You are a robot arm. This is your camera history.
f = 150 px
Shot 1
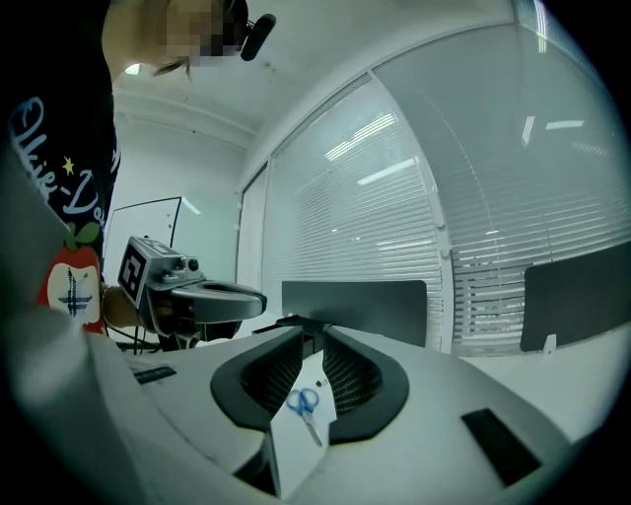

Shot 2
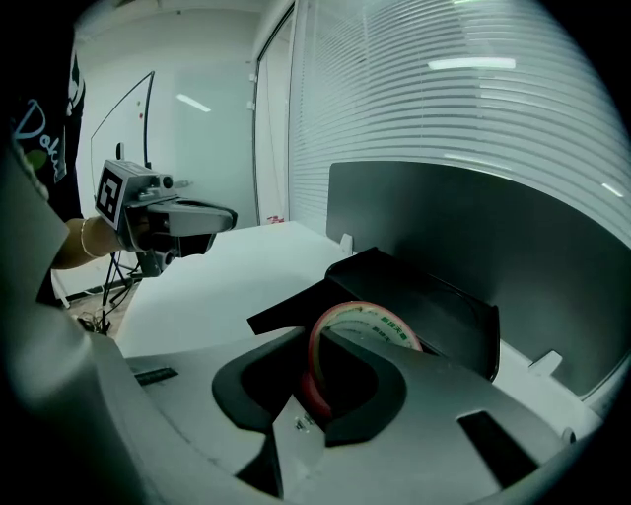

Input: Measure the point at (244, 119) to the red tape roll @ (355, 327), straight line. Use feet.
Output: Roughly 6.0 feet
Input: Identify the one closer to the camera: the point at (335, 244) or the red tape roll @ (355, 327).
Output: The red tape roll @ (355, 327)
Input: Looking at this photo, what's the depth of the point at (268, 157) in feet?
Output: Roughly 4.5 feet
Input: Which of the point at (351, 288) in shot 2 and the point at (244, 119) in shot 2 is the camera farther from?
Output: The point at (244, 119) in shot 2
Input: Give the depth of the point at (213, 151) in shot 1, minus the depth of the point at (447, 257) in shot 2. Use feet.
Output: 5.6 feet
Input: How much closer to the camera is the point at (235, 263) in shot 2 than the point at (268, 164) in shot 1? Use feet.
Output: 4.0 feet
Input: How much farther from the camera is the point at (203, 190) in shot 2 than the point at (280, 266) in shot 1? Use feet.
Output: 0.7 feet
